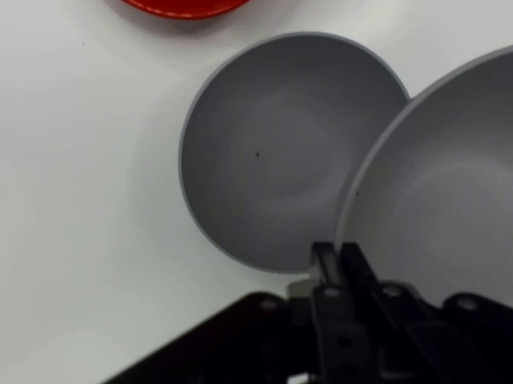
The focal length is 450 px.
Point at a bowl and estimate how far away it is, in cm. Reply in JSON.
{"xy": [296, 105], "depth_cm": 35.1}
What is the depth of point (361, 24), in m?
0.373
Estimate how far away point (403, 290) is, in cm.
13.0
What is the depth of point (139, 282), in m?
0.417
